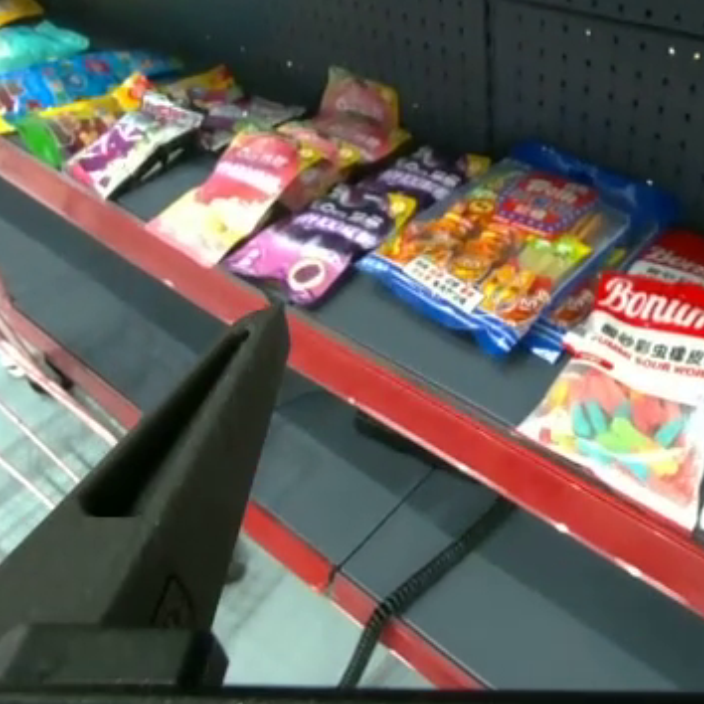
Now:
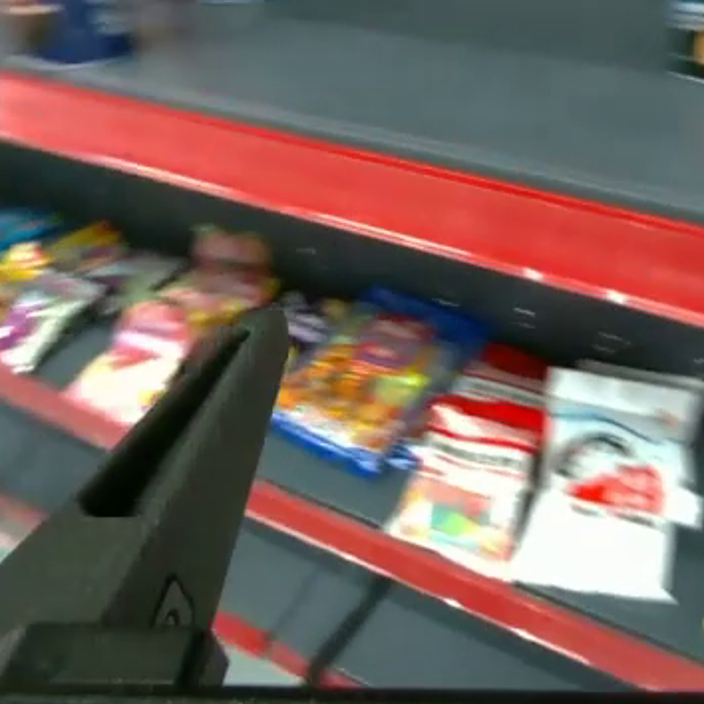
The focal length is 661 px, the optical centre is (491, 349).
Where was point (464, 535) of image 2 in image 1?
[633, 454]
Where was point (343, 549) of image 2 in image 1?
[455, 457]
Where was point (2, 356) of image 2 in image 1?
[93, 177]
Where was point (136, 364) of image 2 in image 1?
[230, 199]
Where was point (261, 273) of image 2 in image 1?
[388, 127]
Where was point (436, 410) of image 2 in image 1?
[603, 285]
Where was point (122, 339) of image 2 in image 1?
[220, 172]
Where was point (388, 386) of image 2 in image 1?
[536, 252]
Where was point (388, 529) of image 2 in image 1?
[524, 431]
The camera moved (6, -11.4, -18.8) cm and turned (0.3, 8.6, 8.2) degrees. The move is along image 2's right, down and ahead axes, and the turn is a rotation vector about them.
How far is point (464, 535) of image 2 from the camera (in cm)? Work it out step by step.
Match in image 1: (633, 454)
Lens distortion: small
Without the rotation = (633, 454) rotated by (-0.3, -8.6, -8.2) degrees = (545, 441)
Disparity in y = 441 - 535 = -94 px
Pixels from centre = 441 - 349 = 92 px
Depth = (focal length × move down - pixels from centre × move ahead) / disparity = (661 × (-11.4) - 92 × (-18.8)) / (-94) = (-7535.4 - (-1729.6)) / (-94) = -5805.8 / (-94) = 61.8 cm
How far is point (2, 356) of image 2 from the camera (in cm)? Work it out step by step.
Match in image 1: (93, 177)
Lens distortion: small
Without the rotation = (93, 177) rotated by (-0.3, -8.6, -8.2) degrees = (-80, 234)
Disparity in y = 234 - 356 = -122 px
Pixels from centre = 234 - 349 = -115 px
Depth = (focal length × move down - pixels from centre × move ahead) / disparity = (661 × (-11.4) - (-115) × (-18.8)) / (-122) = (-7535.4 - 2162) / (-122) = -9697.4 / (-122) = 79.5 cm
